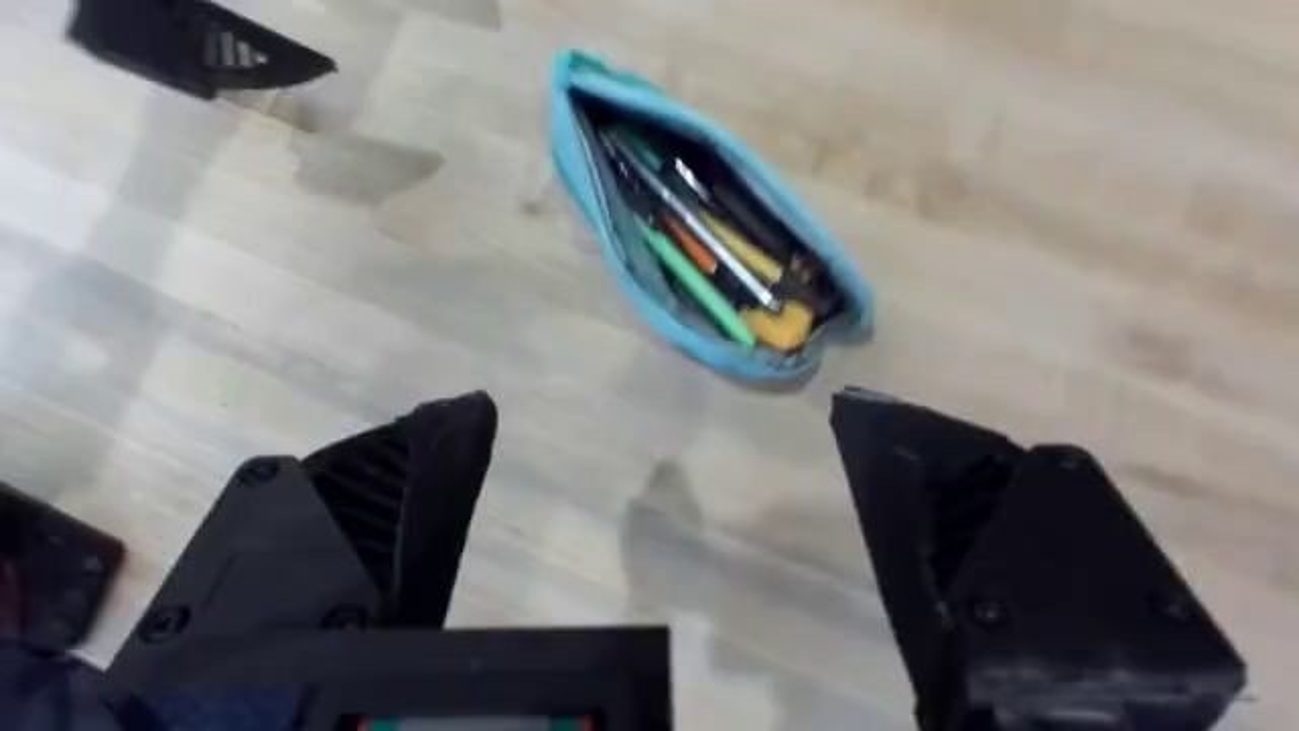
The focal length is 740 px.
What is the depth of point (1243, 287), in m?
0.434
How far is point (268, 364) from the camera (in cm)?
47.5
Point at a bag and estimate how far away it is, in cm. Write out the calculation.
Location: (605, 98)
Edge pixels: (554, 73), (816, 364)
Span in pixels = sqrt((816 - 554)**2 + (364 - 73)**2) = 392 px
Actual span ~ 21.7 cm
Distance = focal length * actual span / span in pixels = 740 * 21.7 / 392 = 41.0 cm
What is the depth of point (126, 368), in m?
0.483
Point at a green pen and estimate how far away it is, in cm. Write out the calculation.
Location: (678, 264)
Edge pixels: (635, 215), (752, 345)
Span in pixels = sqrt((752 - 635)**2 + (345 - 215)**2) = 175 px
Actual span ~ 9.8 cm
Distance = focal length * actual span / span in pixels = 740 * 9.8 / 175 = 41.4 cm
